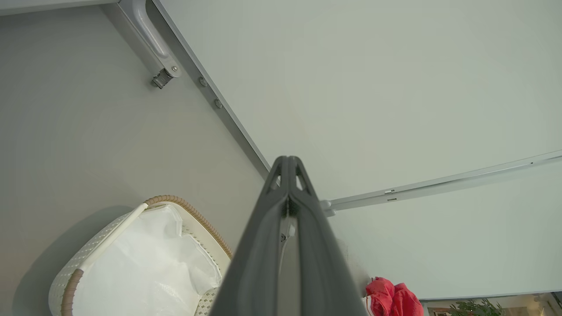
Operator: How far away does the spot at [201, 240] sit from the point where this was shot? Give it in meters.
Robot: Roughly 0.453 m.
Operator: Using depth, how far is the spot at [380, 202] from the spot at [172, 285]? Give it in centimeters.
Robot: ~77.0 cm
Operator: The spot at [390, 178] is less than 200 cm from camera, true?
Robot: yes
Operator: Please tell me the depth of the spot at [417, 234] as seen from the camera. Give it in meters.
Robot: Somewhere near 0.926 m.
